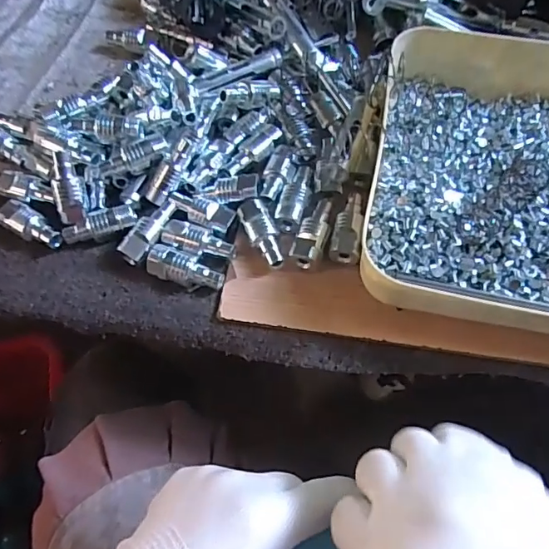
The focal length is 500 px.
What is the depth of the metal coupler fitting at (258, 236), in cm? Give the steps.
Edges: (246, 200), (278, 267)
Real span ≈ 5.2 cm
Span in the image = √((278 - 246)² + (267 - 200)²) = 74 px
Distance = focal length × real span / span in the image = 500 × 5.2 / 74 = 35.1 cm
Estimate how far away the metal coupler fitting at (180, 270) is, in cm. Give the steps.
Edges: (146, 257), (223, 284)
Real span ≈ 5.5 cm
Span in the image = √((223 - 146)² + (284 - 257)²) = 82 px
Distance = focal length × real span / span in the image = 500 × 5.5 / 82 = 33.5 cm
